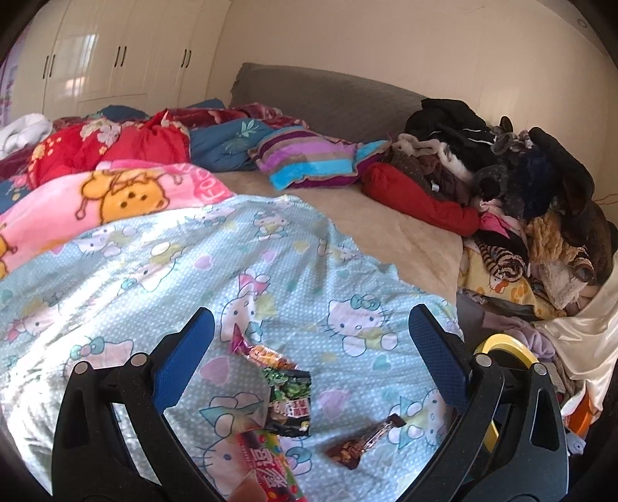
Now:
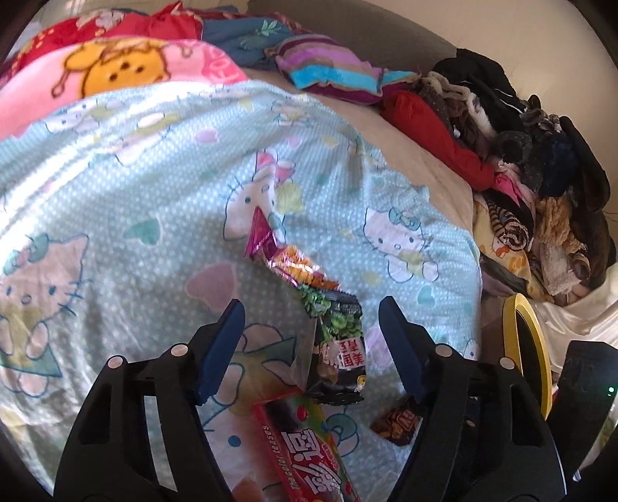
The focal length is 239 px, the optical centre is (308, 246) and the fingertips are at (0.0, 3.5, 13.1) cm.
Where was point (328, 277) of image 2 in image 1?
[290, 361]
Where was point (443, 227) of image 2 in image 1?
[404, 299]
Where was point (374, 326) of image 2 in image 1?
[326, 391]
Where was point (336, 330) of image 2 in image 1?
[291, 394]
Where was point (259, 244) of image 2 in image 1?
[238, 346]
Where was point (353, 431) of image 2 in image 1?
[308, 458]
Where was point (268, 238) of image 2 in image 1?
[241, 343]
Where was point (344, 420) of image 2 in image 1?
[301, 451]
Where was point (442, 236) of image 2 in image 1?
[404, 307]
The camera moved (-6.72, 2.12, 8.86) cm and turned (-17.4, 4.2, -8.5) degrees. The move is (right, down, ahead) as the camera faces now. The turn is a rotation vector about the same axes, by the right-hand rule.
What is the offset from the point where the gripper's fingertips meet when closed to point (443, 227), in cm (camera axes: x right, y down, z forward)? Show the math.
In image 1: (404, 299)
Lens distortion: too large to triangulate
Estimated depth ≈ 30.1 cm
Right of the camera ≈ 19.3 cm
Down from the camera ≈ -2.7 cm
From the fingertips = (right, down, depth) - fingertips = (19.3, -2.7, 30.1) - (0.0, 3.5, 13.1) = (19.3, -6.2, 17.0) cm
Between the fingers? no
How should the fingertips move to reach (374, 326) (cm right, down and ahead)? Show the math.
In image 1: (326, 391)
Lens distortion: too large to triangulate
Estimated depth ≈ 16.9 cm
Right of the camera ≈ 5.0 cm
Down from the camera ≈ 6.1 cm
From the fingertips = (right, down, depth) - fingertips = (5.0, 6.1, 16.9) - (0.0, 3.5, 13.1) = (5.0, 2.6, 3.8) cm
Between the fingers? no
